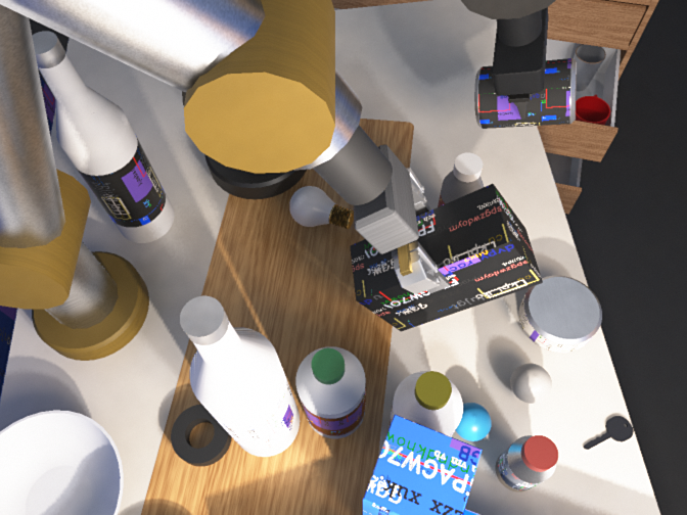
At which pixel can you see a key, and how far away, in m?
(613, 431), 0.646 m

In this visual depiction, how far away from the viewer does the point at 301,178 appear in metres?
0.814

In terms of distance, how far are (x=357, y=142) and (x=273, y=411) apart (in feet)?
0.799

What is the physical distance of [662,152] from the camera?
1928 mm

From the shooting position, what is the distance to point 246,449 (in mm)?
622

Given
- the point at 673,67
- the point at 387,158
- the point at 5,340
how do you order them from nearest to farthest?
1. the point at 387,158
2. the point at 5,340
3. the point at 673,67

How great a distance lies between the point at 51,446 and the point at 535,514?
0.518m

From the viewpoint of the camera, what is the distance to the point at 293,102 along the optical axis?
38.0cm

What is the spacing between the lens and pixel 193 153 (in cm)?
84.7

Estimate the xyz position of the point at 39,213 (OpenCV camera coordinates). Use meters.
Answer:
(-0.256, -0.037, 0.491)

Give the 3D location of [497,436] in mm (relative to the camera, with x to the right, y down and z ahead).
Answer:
(165, 193, 649)

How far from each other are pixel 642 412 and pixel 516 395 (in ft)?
3.571

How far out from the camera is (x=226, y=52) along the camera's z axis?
0.365m

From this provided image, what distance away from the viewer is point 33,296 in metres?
0.567

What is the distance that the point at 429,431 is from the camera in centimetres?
46.4

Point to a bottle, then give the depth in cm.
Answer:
[239,379], 46.0 cm

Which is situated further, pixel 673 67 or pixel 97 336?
pixel 673 67

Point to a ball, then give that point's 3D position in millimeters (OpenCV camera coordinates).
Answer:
(473, 422), at (133, 169, 619)

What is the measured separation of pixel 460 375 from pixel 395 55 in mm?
511

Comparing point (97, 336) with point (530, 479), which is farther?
point (97, 336)
